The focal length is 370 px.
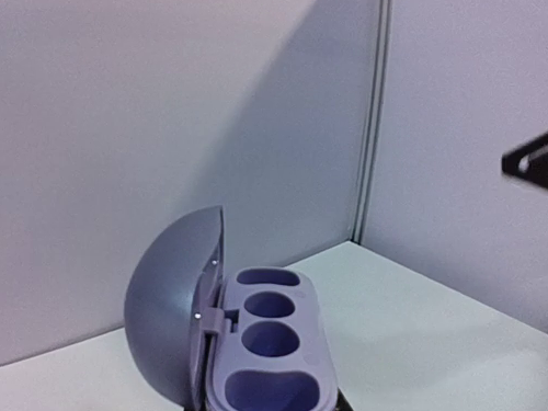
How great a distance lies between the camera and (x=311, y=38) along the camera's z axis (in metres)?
0.709

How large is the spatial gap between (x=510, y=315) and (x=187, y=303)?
0.925 m

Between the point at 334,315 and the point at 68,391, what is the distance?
19.51 inches

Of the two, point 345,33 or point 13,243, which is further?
point 345,33

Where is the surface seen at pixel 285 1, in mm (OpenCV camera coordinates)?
(23, -386, 634)

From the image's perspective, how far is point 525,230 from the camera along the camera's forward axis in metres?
0.697

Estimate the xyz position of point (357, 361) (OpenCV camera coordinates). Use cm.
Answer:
(14.1, 25.9, 57.4)

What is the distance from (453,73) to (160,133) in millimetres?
650

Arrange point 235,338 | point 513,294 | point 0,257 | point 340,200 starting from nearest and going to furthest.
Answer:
point 235,338 → point 0,257 → point 513,294 → point 340,200

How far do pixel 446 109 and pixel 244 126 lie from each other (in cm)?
47.9

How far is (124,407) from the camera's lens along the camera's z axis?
441 mm

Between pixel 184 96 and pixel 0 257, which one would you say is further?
pixel 184 96

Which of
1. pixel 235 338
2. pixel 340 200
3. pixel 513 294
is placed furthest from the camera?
pixel 340 200

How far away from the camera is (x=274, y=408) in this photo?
2.82 inches

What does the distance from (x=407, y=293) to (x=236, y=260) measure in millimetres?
384

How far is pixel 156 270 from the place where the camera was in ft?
0.253

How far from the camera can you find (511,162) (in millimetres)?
249

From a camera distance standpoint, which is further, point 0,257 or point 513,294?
point 513,294

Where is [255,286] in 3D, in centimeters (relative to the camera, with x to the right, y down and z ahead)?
(-0.5, 2.2, 9.9)

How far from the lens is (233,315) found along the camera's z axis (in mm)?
90

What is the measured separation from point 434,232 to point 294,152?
0.414 meters

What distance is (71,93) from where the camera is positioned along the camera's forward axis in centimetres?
43.7

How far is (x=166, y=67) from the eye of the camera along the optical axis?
522 millimetres
